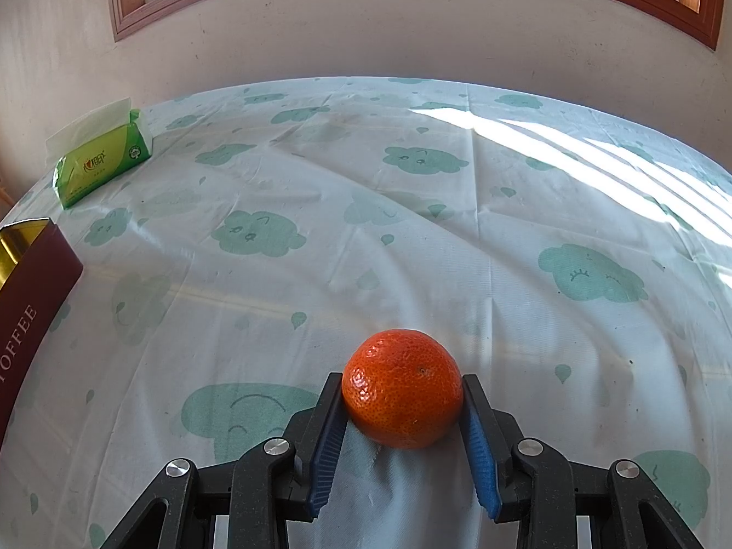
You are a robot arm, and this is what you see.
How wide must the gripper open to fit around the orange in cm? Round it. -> 4
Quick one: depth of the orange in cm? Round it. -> 10
